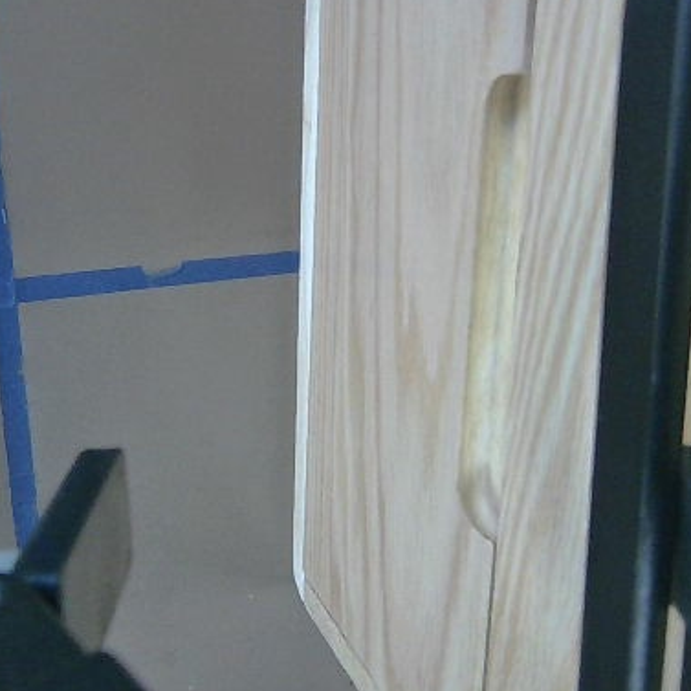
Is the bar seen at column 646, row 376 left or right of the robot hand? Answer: From the hand's current position, the bar seen at column 646, row 376 is to the right.
